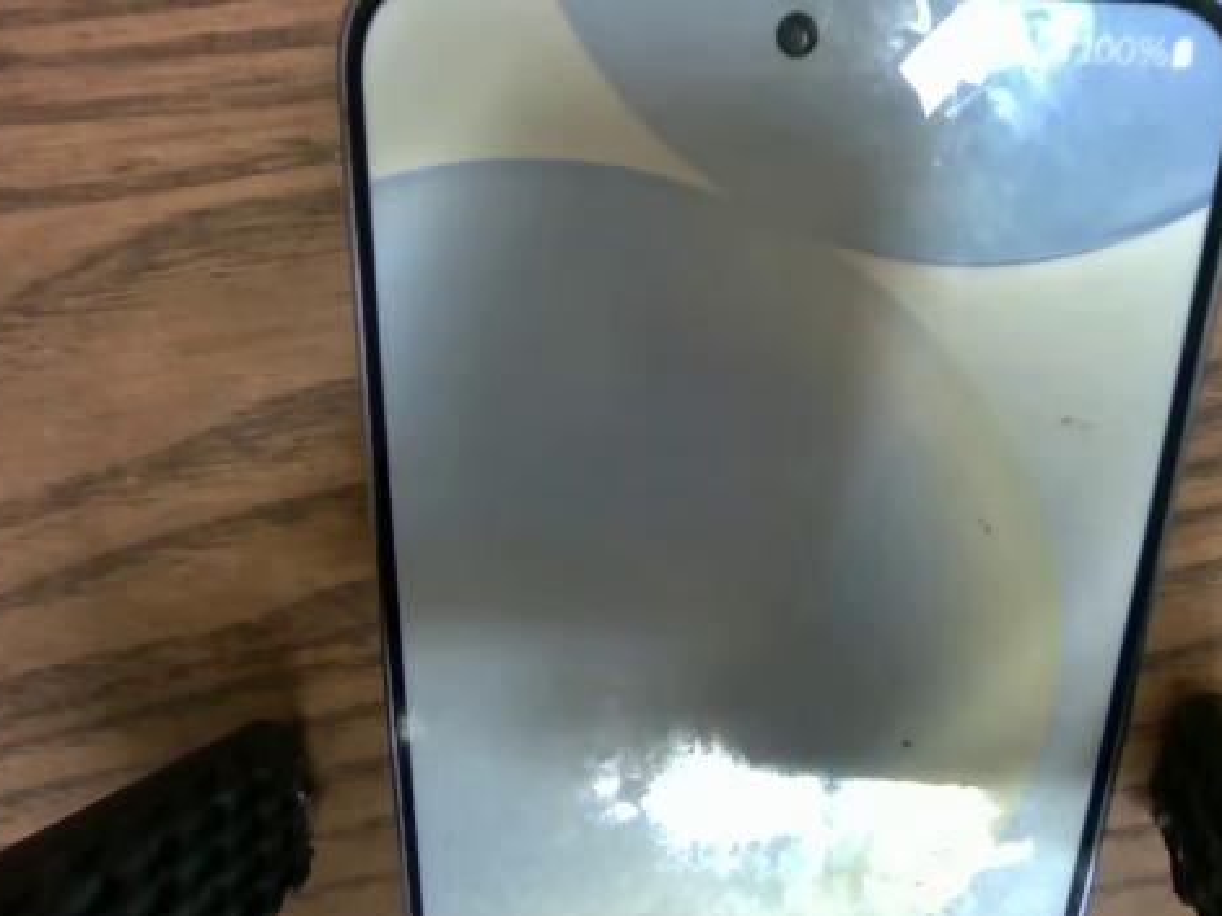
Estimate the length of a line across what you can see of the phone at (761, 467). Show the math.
True size ≈ 7.5 cm
Opposite edges: (372, 467), (1176, 467)
Size in the image = 1176 - 372 = 804 px
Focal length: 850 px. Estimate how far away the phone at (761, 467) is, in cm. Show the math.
Distance from the camera = focal length * true size / size in the image = 850 * 7.5 / 804 = 7.9 cm
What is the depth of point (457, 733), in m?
0.088
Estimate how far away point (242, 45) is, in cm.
7.6
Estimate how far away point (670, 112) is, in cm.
6.9
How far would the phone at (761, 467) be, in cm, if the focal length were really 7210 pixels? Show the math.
Distance from the camera = focal length * true size / size in the image = 7210 * 7.5 / 804 = 67.3 cm
